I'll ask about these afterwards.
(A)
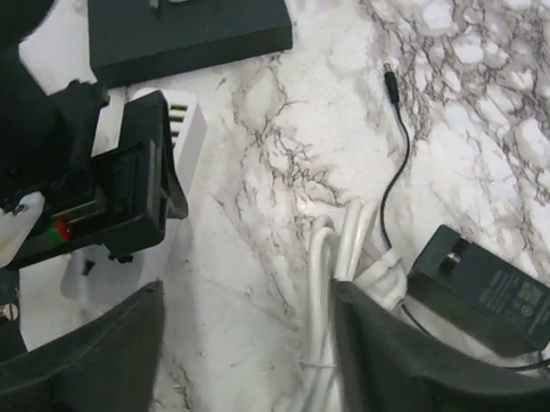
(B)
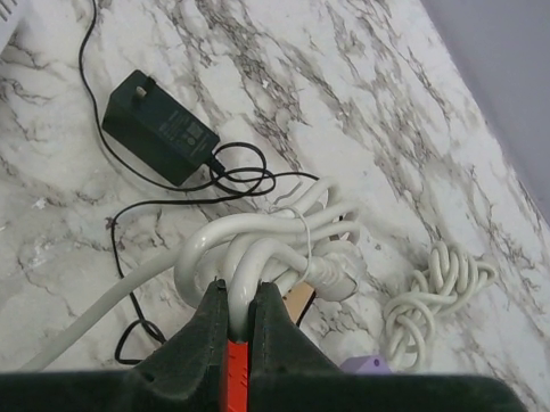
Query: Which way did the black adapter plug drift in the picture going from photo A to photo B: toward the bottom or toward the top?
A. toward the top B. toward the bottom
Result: A. toward the top
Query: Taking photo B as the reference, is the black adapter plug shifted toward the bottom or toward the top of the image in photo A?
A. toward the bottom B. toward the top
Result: A. toward the bottom
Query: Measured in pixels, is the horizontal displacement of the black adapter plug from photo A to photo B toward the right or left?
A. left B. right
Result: A. left
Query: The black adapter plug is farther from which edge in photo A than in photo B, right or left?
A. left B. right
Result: A. left
